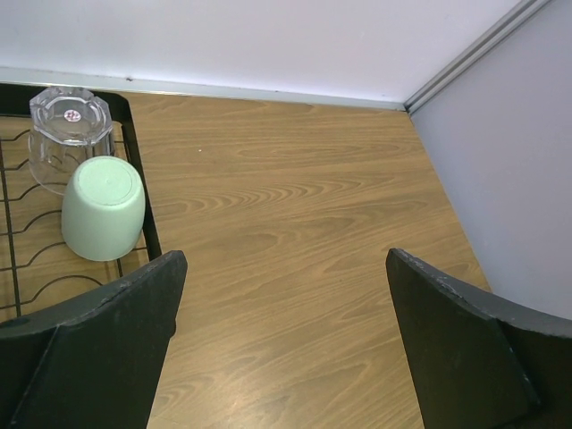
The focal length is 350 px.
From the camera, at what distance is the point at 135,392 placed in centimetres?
10.2

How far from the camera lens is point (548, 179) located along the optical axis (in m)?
0.673

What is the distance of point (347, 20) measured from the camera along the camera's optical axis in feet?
1.819

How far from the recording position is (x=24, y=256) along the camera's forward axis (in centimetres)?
34.2

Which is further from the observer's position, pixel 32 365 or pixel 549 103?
pixel 549 103

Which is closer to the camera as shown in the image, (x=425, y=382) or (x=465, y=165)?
(x=425, y=382)

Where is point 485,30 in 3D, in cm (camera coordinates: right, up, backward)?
(40.3, 38.2, -70.8)

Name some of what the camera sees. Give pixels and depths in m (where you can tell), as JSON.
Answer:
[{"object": "upturned clear cup", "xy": [70, 132]}, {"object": "tumbler", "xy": [103, 207], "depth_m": 0.289}]

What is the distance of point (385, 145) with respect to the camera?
74.3cm

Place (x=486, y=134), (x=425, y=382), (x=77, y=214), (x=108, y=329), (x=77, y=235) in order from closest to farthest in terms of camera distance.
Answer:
(x=108, y=329) < (x=425, y=382) < (x=77, y=214) < (x=77, y=235) < (x=486, y=134)

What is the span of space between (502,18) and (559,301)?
1.872 feet

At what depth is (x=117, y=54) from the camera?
1.546 feet

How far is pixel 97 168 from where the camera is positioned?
297 mm

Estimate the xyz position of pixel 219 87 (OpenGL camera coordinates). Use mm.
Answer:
(-117, 218, -584)

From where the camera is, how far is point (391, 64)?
0.710 metres

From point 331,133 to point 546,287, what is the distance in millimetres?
535

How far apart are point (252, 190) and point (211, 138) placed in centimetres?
10.2

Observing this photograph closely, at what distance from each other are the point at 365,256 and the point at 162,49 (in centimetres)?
44.2
